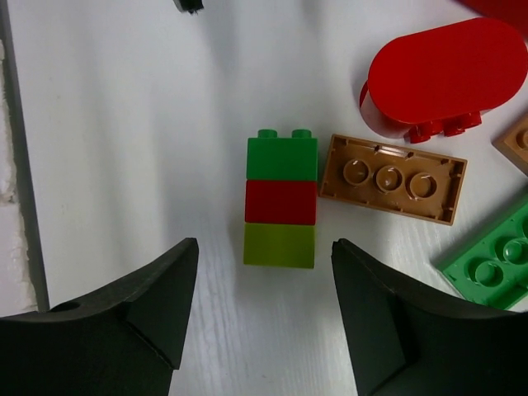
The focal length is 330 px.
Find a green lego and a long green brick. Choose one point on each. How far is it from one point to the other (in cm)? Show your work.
Green lego: pixel (275, 158), depth ≈ 14.5 cm
Long green brick: pixel (487, 270), depth ≈ 15.1 cm
Difference in the image plane ≈ 11.2 cm
Depth difference = 15.1 - 14.5 = 0.6 cm
Distance = sqrt(difference in the image plane^2 + depth difference^2) = sqrt(11.2^2 + 0.6^2) = 11.2 cm
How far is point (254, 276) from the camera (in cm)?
17.5
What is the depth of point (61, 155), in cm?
19.3
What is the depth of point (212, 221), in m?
0.18
